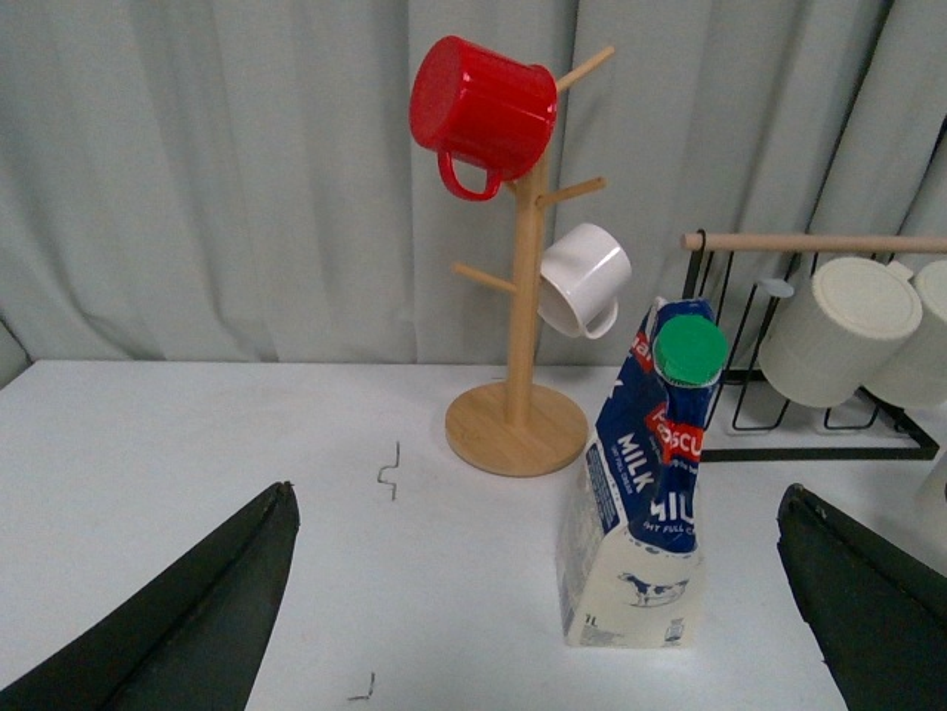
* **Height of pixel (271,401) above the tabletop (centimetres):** 0.0
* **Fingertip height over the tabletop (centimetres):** 25.5
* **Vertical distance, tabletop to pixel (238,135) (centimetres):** 23.9
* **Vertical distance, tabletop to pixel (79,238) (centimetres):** 14.5
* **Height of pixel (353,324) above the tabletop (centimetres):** 5.7
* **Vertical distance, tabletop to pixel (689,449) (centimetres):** 16.5
